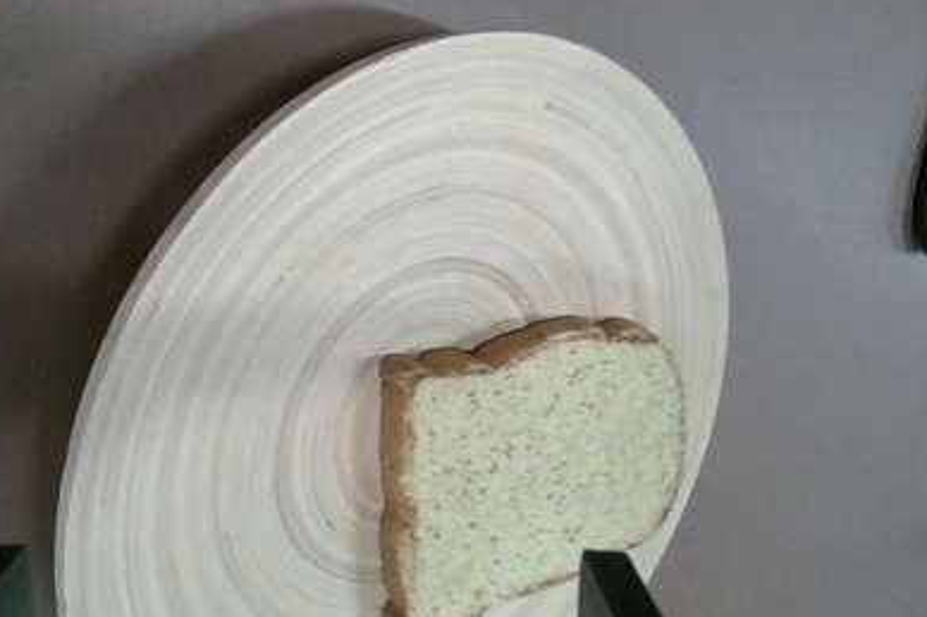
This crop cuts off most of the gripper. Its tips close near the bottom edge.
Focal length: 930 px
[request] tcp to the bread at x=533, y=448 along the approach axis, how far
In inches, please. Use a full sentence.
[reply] The remaining forward travel before the fingers are even with the bread at x=533, y=448 is 8.1 in.
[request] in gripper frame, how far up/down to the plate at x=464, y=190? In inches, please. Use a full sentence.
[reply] The up/down offset of the plate at x=464, y=190 from the tool axis, in the tool frame, is 2.8 in up.
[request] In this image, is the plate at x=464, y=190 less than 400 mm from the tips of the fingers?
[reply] Yes.
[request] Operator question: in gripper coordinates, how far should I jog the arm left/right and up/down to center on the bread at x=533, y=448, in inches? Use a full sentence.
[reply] The in-plane displacement from the gripper axis to the bread at x=533, y=448 amounts to 3.1 in to the right and 1.3 in down.
